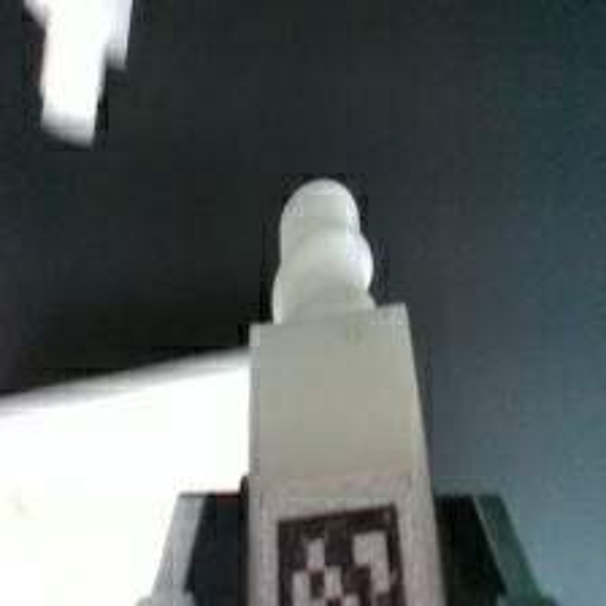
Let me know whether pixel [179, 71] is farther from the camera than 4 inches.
yes
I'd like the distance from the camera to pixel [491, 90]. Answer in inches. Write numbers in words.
eight inches
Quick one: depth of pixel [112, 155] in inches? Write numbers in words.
eight inches
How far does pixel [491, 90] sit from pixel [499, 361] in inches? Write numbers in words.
three inches
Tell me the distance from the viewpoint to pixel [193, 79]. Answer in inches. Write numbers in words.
eight inches
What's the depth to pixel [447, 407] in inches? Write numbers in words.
eight inches
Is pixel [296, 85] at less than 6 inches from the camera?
no
